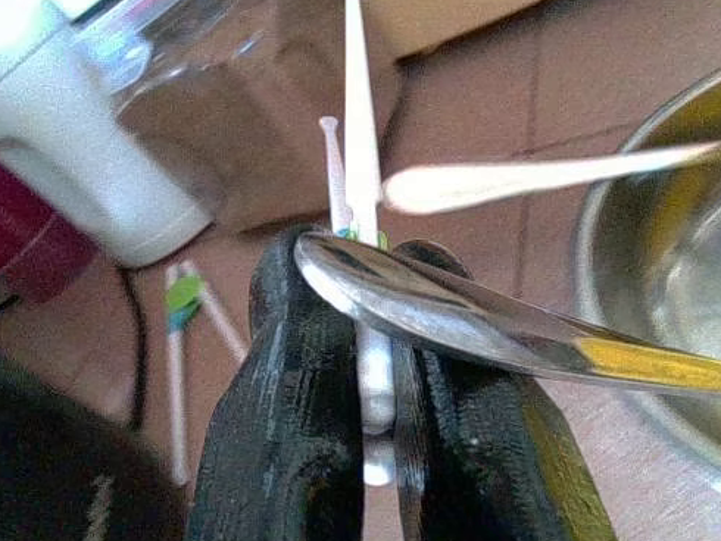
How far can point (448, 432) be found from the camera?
62 millimetres

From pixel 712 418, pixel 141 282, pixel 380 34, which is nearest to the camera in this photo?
pixel 712 418

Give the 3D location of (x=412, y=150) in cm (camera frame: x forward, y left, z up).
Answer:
(32.2, -2.8, 6.5)

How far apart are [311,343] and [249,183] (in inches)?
9.91

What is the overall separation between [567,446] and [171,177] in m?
0.294

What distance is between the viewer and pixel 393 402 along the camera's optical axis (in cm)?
7.7

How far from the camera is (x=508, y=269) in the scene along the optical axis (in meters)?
0.236

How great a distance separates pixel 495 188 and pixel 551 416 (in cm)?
21.4

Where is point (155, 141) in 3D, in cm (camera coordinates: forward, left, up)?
(29.7, 10.6, 6.6)

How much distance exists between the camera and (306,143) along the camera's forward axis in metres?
0.283

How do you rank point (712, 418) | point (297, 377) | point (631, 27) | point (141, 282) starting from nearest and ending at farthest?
point (297, 377) < point (712, 418) < point (631, 27) < point (141, 282)

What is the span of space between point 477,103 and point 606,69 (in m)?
0.065

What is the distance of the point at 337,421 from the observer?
0.062 m

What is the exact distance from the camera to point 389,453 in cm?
8.2

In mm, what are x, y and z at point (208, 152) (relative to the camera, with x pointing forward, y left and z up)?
(295, 77, 60)

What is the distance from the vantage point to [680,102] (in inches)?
7.78

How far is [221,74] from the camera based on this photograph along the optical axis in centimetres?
25.7

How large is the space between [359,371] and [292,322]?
0.044 feet

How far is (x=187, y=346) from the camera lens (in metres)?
0.319

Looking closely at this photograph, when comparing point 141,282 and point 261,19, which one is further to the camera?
point 141,282

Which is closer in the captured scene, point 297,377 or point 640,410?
point 297,377

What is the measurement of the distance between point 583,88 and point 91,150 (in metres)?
0.265

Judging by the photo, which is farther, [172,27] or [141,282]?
[141,282]
